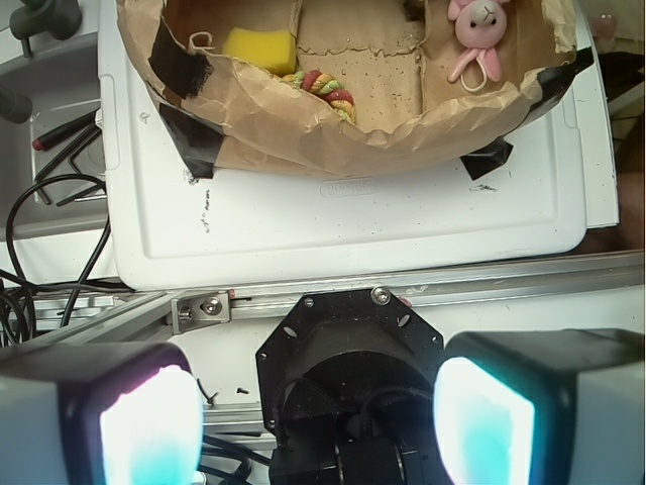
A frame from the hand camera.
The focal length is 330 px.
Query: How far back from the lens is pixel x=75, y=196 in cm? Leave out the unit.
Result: 41.2
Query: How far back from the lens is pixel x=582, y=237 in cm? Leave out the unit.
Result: 27.6
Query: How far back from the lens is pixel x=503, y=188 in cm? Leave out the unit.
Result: 28.4
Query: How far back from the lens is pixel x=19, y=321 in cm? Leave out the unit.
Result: 33.0
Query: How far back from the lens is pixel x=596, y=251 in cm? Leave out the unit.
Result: 28.0
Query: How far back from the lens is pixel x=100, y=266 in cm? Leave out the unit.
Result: 34.0
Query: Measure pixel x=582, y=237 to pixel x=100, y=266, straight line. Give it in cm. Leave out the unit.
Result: 46.4
